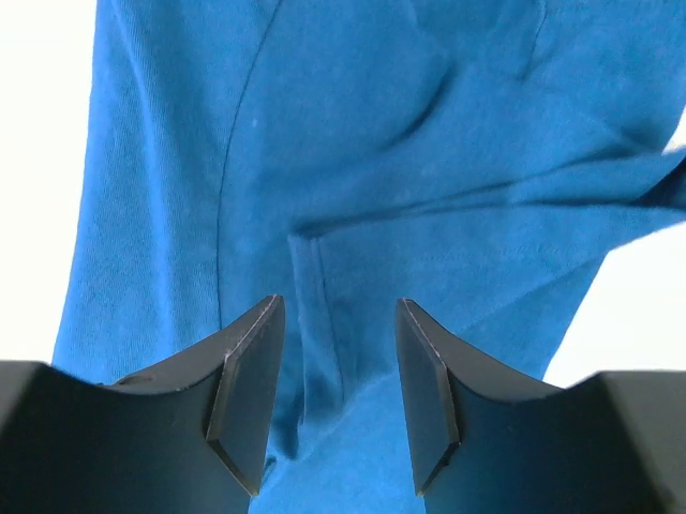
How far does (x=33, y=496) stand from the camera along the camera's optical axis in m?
0.036

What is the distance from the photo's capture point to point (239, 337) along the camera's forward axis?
0.332ft

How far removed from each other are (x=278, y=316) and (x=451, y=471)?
0.252ft

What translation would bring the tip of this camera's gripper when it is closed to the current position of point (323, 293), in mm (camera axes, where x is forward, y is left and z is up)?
(21, 6, 3)

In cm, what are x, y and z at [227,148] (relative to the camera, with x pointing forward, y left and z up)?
(17.1, 4.8, 4.4)

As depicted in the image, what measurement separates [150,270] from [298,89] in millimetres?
97

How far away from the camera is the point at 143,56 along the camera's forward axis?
15.5 cm

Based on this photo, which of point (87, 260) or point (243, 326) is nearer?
point (243, 326)

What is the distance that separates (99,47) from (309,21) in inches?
3.23

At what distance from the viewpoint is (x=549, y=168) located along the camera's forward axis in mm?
155

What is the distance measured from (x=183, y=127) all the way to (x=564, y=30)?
5.74 inches

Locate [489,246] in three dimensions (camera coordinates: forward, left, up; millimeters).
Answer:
(163, -56, 4)

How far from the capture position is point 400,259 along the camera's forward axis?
16.8cm

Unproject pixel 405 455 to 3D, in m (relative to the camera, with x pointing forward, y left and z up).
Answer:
(0.197, -0.029, -0.094)

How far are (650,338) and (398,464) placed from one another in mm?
125

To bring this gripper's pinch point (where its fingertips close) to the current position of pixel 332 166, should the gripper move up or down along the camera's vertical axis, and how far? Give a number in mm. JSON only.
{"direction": "up", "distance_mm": 54}

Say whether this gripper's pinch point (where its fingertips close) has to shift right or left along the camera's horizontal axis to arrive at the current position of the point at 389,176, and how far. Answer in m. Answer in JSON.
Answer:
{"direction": "right", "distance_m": 0.020}

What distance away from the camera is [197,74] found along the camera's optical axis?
163mm

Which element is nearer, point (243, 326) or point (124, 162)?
point (243, 326)

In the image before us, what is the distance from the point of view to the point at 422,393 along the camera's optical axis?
97 mm

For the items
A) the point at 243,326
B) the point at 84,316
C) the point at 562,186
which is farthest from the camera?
the point at 84,316

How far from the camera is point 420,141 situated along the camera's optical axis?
6.26 inches

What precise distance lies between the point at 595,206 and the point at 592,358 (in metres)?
0.071

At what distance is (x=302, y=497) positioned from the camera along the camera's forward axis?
0.674 feet

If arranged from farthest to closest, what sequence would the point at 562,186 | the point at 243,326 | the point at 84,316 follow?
the point at 84,316
the point at 562,186
the point at 243,326

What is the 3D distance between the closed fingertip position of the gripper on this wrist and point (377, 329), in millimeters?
33
